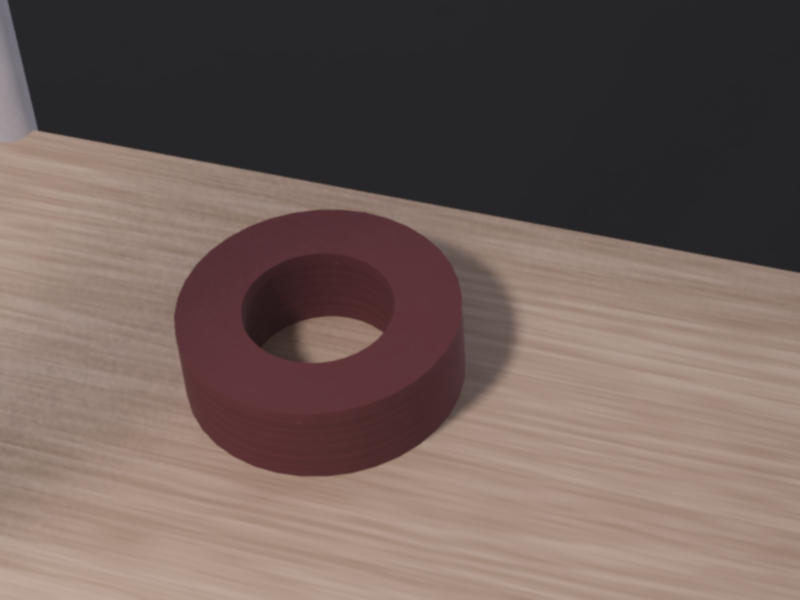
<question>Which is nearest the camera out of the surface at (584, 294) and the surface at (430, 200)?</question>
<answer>The surface at (584, 294) is nearer the lens.</answer>
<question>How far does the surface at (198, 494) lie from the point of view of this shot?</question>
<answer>I'd estimate 42.9 cm.</answer>
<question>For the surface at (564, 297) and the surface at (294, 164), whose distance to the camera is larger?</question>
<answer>The surface at (294, 164) is farther.</answer>
